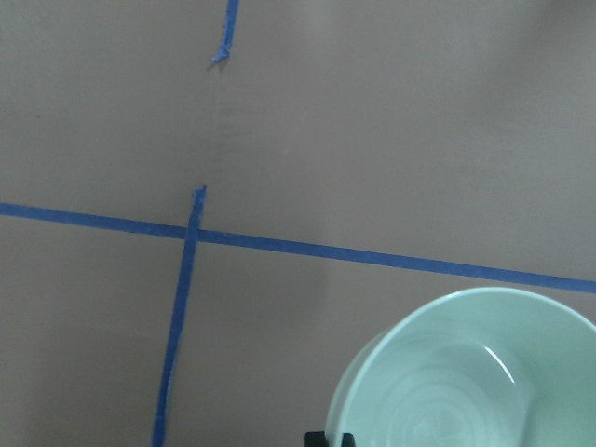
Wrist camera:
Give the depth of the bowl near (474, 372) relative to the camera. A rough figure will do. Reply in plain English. The bowl near (474, 372) appears at a camera distance of 8 in.
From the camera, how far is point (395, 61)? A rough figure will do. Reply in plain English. The distance from the camera to point (395, 61) comes out to 15 in.
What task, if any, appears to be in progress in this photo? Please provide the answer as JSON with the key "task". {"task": "Apparently handling or moving a pale, rounded object over a surface marked with blue lines"}
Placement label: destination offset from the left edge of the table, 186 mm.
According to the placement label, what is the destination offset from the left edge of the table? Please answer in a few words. 186 mm
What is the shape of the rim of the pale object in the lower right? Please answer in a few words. Round, like a circle
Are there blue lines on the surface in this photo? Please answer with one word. Yes
